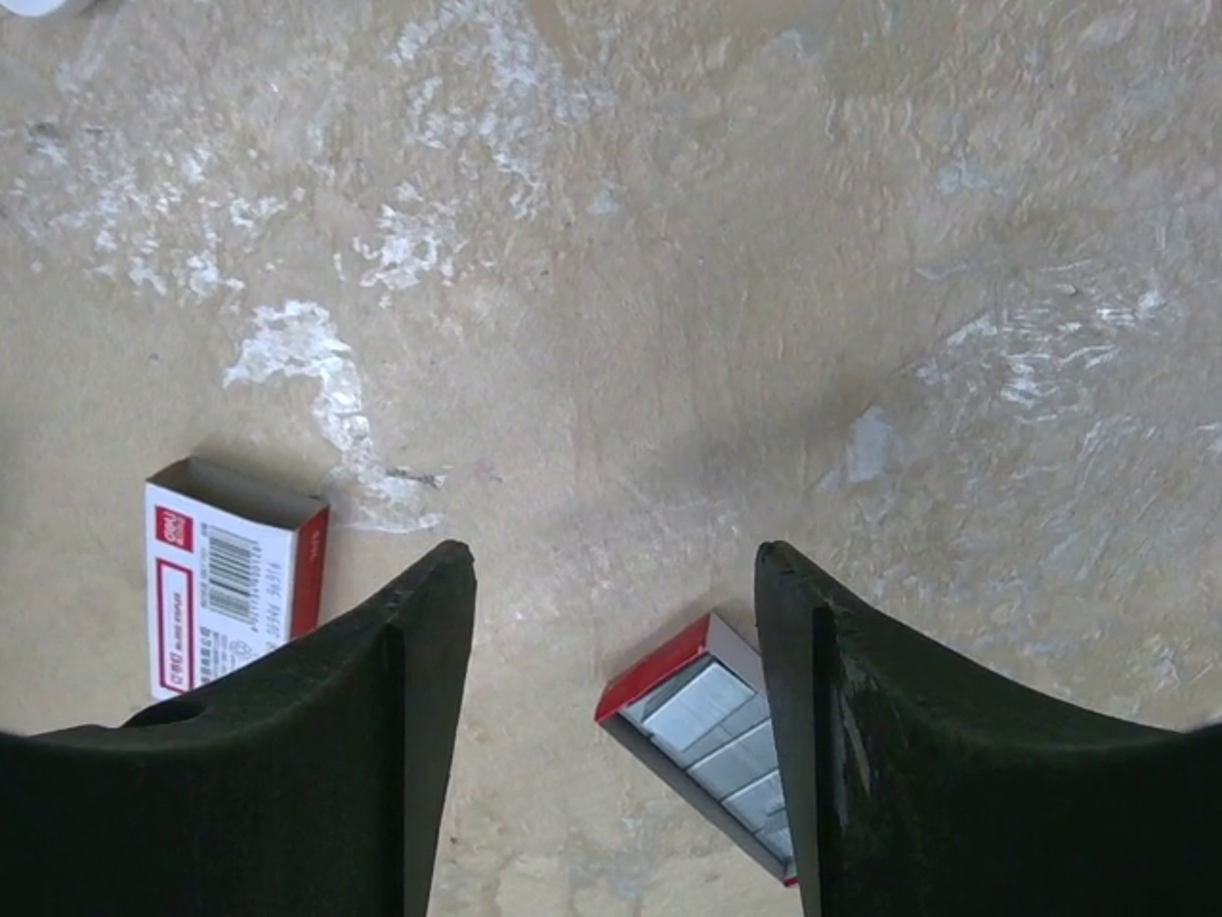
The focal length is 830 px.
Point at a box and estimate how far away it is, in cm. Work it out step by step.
Position in the image: (233, 530)
Edge pixels: (149, 579), (322, 575)
Span in the image = sqrt((322 - 149)**2 + (579 - 575)**2) = 173 px
Actual span ~ 4.1 cm
Distance = focal length * actual span / span in the image = 830 * 4.1 / 173 = 19.7 cm
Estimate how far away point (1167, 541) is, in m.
0.162
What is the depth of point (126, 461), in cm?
20.4
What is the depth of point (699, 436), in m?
0.172
